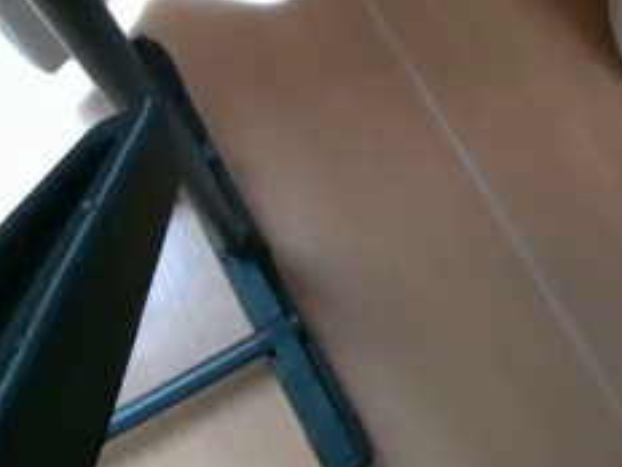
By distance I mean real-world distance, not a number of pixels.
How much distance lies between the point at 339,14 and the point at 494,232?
25.5 centimetres

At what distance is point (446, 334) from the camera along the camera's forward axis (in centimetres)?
73.0

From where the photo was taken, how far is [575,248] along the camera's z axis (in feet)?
2.424

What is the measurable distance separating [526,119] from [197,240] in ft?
1.013

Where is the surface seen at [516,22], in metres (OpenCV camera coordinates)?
(0.195, -0.200, 0.801)

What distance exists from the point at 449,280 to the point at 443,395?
9.6 centimetres

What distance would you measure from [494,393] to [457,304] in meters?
0.079

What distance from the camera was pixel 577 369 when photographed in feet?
2.334

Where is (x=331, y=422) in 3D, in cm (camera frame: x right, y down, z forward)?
(1.8, 14.3, 68.7)

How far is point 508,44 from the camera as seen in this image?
2.610ft

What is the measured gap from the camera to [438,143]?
776mm

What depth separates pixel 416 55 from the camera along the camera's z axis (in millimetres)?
801

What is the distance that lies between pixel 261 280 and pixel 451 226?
0.169m

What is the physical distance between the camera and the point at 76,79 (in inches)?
31.85

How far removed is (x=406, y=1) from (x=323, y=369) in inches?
13.90

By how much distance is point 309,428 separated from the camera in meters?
0.692

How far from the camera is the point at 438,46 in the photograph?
801 millimetres

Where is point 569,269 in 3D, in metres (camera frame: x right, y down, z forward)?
(0.223, 0.031, 0.734)
